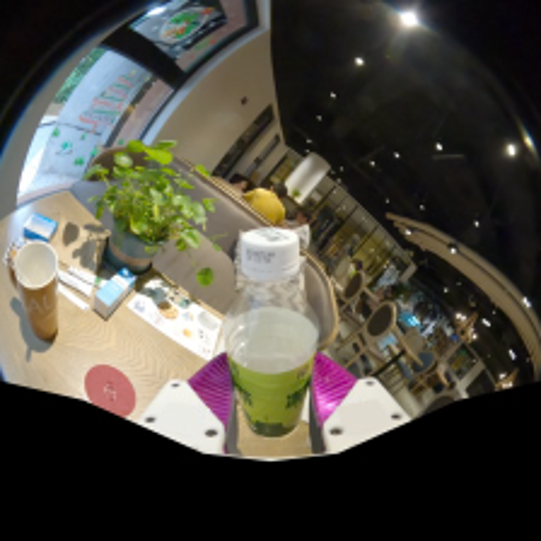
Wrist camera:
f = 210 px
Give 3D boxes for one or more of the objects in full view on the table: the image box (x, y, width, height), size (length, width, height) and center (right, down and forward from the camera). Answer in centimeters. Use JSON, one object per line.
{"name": "blue white small box", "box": [94, 268, 41, 51], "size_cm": [11.1, 4.5, 4.1], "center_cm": [-30.4, 4.5, 32.7]}

